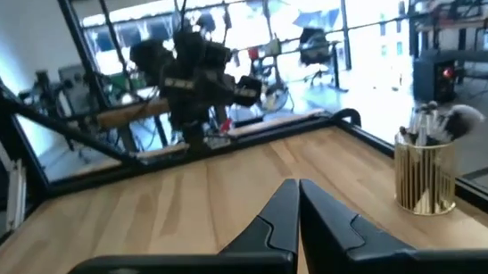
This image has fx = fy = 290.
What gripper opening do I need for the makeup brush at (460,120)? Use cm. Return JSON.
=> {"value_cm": 3.6}
